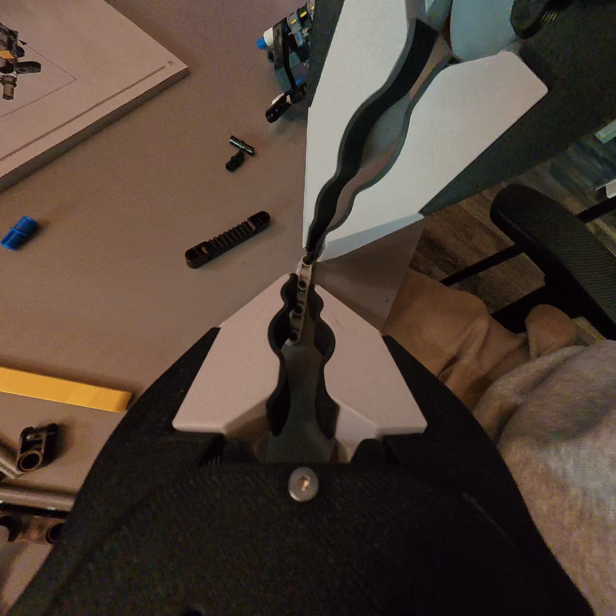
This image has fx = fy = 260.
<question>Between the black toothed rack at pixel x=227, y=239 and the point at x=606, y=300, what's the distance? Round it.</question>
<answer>A string stretched from the black toothed rack at pixel x=227, y=239 to the point at x=606, y=300 would measure 38 centimetres.</answer>
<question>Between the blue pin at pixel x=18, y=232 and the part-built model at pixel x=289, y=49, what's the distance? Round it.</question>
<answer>A string stretched from the blue pin at pixel x=18, y=232 to the part-built model at pixel x=289, y=49 would measure 20 centimetres.</answer>
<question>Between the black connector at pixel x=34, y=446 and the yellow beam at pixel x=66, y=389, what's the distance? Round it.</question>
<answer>A string stretched from the black connector at pixel x=34, y=446 to the yellow beam at pixel x=66, y=389 would measure 2 centimetres.</answer>
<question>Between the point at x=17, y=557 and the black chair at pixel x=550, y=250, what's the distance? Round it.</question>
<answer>A string stretched from the point at x=17, y=557 to the black chair at pixel x=550, y=250 would measure 42 centimetres.</answer>
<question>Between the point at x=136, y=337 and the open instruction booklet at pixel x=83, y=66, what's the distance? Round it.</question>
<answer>A string stretched from the point at x=136, y=337 to the open instruction booklet at pixel x=83, y=66 would measure 16 centimetres.</answer>
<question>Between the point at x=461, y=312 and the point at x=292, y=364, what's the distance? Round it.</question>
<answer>A string stretched from the point at x=461, y=312 to the point at x=292, y=364 would measure 20 centimetres.</answer>
